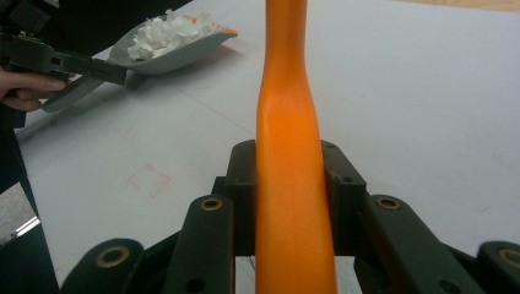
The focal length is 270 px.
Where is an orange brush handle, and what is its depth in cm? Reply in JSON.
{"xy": [294, 252], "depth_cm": 7.1}
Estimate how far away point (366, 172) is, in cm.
21.0
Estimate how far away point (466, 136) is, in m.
0.210
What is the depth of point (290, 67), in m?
0.109
